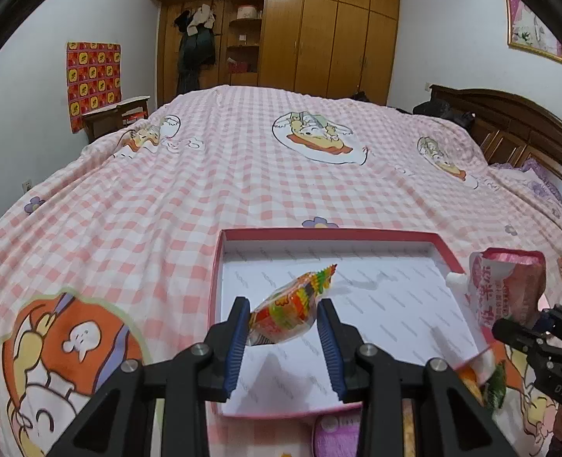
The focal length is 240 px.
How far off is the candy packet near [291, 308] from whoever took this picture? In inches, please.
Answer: 3.9 inches
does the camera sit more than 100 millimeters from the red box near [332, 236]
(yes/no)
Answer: Yes
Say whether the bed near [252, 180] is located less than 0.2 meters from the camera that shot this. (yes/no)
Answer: No
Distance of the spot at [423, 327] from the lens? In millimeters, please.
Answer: 200 millimeters
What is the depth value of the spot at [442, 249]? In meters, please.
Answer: 0.263 meters
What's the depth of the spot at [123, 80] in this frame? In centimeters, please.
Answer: 175.6 centimeters
